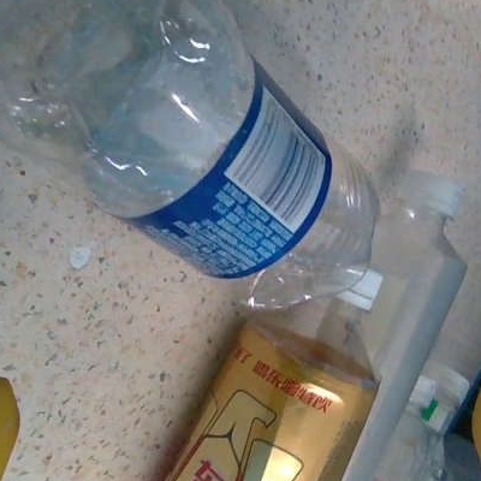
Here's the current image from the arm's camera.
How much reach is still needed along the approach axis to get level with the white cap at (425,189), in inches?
6 in

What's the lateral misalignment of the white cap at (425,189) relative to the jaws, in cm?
right 9 cm

